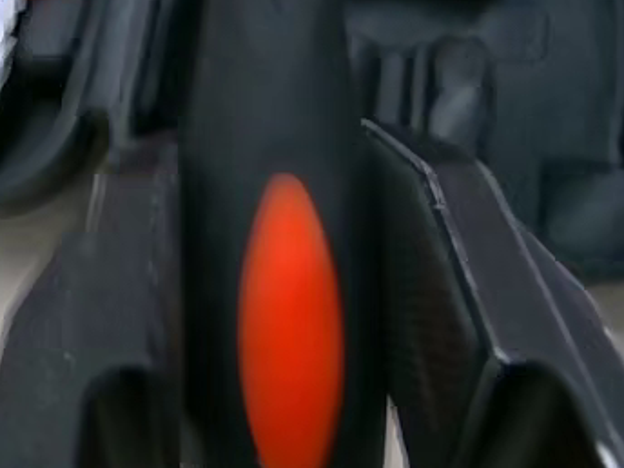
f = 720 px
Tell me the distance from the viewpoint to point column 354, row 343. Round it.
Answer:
8 cm
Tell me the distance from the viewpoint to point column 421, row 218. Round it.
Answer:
7 cm
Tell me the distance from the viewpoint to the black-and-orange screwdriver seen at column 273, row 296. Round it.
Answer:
7 cm
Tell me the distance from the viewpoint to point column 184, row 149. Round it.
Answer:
8 cm
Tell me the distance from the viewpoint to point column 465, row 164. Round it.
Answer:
8 cm
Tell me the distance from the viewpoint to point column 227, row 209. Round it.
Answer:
8 cm
